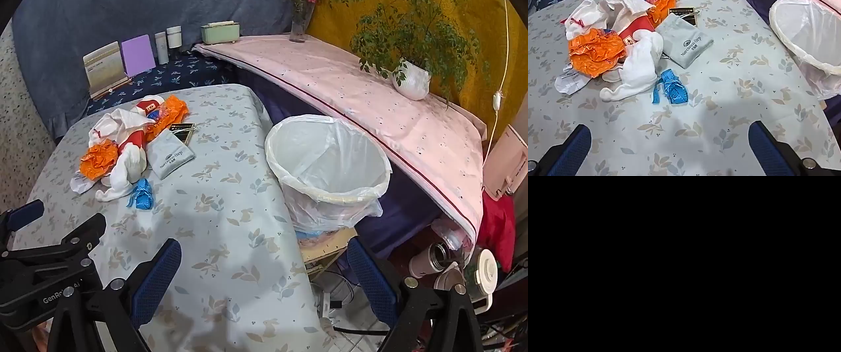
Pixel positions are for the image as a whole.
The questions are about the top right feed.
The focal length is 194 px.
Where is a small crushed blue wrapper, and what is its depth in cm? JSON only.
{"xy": [672, 86], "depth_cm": 27.5}
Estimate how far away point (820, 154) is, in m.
0.18
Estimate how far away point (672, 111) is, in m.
0.26
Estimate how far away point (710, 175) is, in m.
0.20
